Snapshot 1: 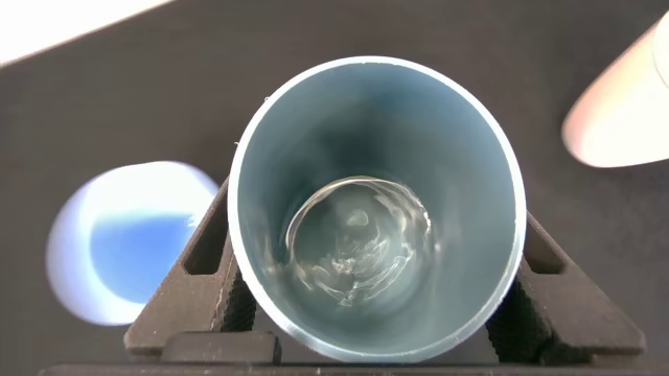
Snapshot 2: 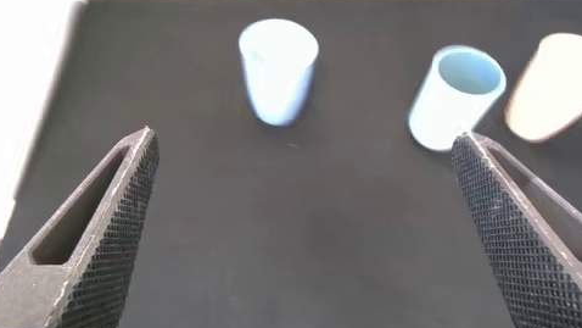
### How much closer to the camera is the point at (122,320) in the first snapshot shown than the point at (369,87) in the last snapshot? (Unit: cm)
36.2 centimetres

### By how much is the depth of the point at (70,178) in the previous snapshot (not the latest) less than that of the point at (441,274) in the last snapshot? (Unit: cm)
9.3 centimetres

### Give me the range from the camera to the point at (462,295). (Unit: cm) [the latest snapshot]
about 38.0 centimetres

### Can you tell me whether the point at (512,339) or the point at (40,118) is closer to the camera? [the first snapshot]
the point at (512,339)

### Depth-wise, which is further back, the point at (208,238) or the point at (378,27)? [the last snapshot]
the point at (378,27)

